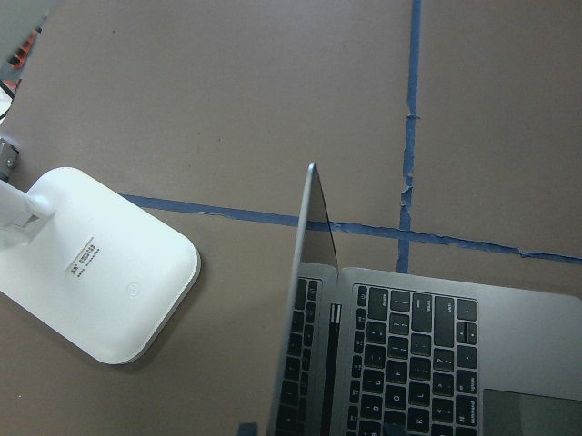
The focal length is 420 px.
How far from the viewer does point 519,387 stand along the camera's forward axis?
344 millimetres

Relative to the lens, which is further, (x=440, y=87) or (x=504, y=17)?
(x=504, y=17)

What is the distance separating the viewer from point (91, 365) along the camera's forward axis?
350mm

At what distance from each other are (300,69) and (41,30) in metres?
0.287

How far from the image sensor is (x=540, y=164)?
0.410 m

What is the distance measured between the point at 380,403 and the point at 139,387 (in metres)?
0.195

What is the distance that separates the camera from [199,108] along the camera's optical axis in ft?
1.409

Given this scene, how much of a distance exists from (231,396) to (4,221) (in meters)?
0.230

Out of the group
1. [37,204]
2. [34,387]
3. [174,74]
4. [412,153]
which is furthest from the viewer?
[174,74]

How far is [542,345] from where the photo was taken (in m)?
0.354

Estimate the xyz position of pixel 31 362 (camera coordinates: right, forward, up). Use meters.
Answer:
(-0.216, 0.350, -0.119)

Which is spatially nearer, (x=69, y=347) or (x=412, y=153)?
(x=69, y=347)

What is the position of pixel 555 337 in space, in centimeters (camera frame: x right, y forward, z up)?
(22.3, 35.6, -9.9)

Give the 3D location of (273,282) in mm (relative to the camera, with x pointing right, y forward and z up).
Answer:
(-16, 373, -55)

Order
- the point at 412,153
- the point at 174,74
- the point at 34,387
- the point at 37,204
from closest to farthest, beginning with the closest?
the point at 34,387 < the point at 37,204 < the point at 412,153 < the point at 174,74

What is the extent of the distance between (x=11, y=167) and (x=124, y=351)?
8.52 inches

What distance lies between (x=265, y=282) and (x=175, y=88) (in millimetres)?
223

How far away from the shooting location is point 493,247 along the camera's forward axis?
1.262 ft

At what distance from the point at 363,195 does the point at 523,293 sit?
0.163m

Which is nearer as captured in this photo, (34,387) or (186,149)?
(34,387)

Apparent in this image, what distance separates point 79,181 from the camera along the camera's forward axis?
38.5 cm

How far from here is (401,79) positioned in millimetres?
441

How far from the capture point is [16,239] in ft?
1.187
